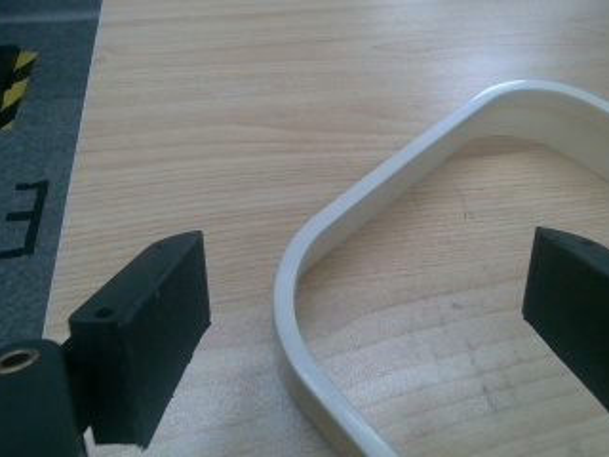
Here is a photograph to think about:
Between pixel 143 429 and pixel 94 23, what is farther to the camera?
pixel 94 23

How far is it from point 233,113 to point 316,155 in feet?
0.166

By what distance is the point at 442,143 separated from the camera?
168mm

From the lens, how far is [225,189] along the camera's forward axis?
0.184 m

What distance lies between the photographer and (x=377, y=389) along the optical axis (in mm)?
137

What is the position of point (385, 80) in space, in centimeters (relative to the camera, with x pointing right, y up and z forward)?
(4.5, 8.2, 22.8)

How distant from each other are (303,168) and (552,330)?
0.418 feet

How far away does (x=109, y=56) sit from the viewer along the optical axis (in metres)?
0.236

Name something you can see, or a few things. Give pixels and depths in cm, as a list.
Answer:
- white handle [320, 237]: 13.7 cm

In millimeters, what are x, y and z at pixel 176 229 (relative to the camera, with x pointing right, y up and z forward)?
(-53, 0, 173)

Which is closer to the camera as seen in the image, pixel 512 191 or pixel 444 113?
pixel 512 191

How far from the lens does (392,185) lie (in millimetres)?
161

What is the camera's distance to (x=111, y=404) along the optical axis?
2.61 inches

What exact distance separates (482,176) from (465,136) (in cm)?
2.1

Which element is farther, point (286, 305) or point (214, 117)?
point (214, 117)

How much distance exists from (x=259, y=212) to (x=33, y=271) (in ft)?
2.724

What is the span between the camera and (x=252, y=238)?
0.170m

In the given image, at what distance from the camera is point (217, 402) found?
0.135 meters
